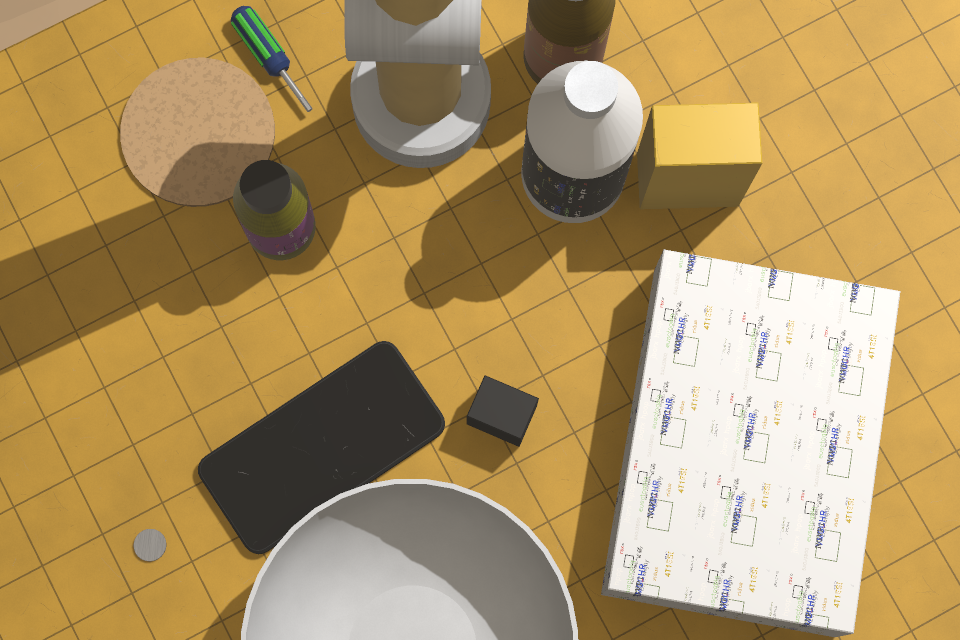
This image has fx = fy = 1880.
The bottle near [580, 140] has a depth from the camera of 107.9 cm.
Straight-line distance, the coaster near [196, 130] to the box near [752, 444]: 41.0 cm.
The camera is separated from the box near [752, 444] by 112.7 cm.
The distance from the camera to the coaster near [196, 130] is 121.9 cm.
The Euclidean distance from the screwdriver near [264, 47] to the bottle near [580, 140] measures 25.2 cm.
